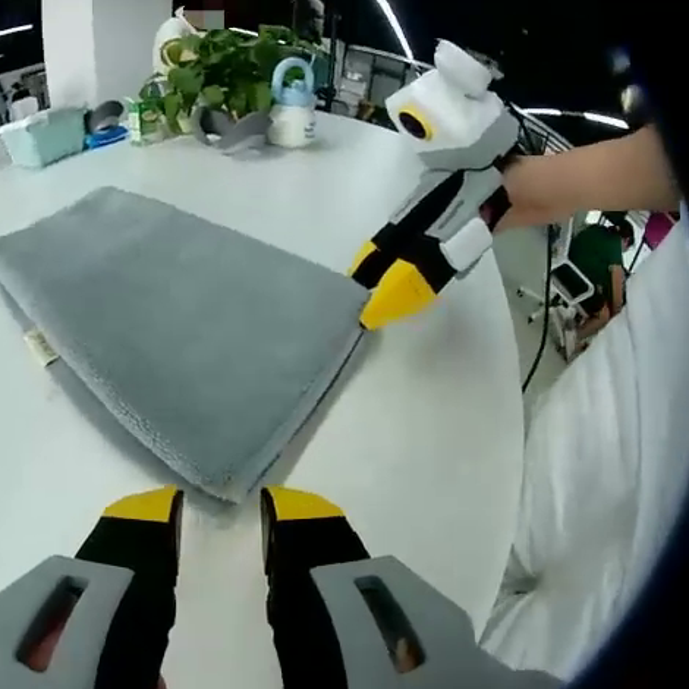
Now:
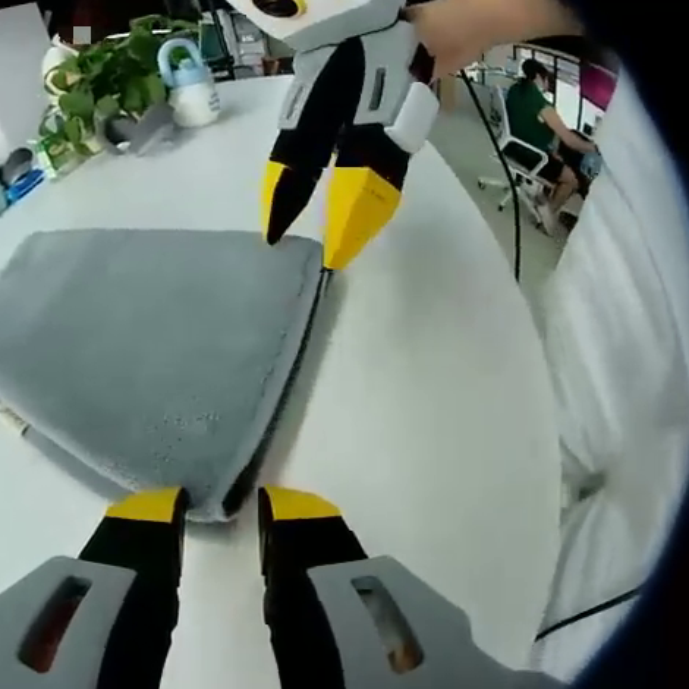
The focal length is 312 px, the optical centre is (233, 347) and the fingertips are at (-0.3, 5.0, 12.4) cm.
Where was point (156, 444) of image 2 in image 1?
[187, 417]
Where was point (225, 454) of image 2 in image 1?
[252, 446]
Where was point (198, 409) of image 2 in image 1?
[232, 400]
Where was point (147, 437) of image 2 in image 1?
[180, 408]
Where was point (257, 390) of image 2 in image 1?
[290, 402]
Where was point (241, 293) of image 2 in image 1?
[293, 315]
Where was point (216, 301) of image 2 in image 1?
[270, 313]
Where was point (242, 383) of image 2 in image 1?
[276, 392]
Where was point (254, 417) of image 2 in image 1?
[284, 422]
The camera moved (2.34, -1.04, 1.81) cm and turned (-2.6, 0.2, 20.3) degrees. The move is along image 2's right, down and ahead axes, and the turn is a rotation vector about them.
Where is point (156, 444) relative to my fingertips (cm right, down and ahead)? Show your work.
Match in image 1: (187, 417)
Lens distortion: too large to triangulate
Depth by eye: about 13.0 cm
Right of the camera: about -3.4 cm
Down from the camera: about 4.3 cm
Offset = (right, down, depth) - fingertips = (-3.4, 4.3, 13.0) - (-0.3, 5.0, 12.4) = (-3.1, -0.7, 0.6) cm
Would closing now pinch that exact spot? maybe
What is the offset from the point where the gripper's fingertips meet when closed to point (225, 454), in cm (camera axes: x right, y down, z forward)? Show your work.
Match in image 1: (252, 446)
Lens distortion: small
With the camera's turn undone = (252, 446) rotated by (2.6, -0.2, -20.3) degrees = (281, 419)
Disparity in x = 281 - 225 = 56 px
Pixels from centre = 281 - 233 = 48 px
Depth = (focal length * move right - pixels from centre * move ahead) / disparity = (312 * 2.34 - 48 * 1.81) / 56 = (730.08 - 86.88) / 56 = 643.2 / 56 = 11.5 cm
Right of the camera: about -0.3 cm
Down from the camera: about 4.1 cm
Offset = (right, down, depth) - fingertips = (-0.3, 4.1, 11.5) - (-0.3, 5.0, 12.4) = (0.0, -0.9, -0.9) cm
Would closing now pinch that exact spot? yes
